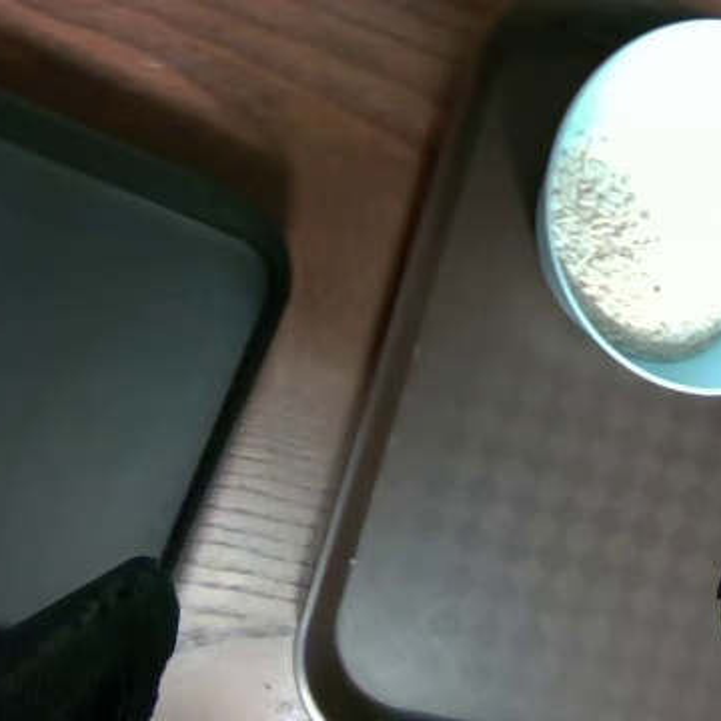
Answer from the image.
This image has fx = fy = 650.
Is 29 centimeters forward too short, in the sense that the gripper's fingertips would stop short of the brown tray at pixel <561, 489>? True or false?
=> false
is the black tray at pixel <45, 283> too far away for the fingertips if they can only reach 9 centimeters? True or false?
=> true
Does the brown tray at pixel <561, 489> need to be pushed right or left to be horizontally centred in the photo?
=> left
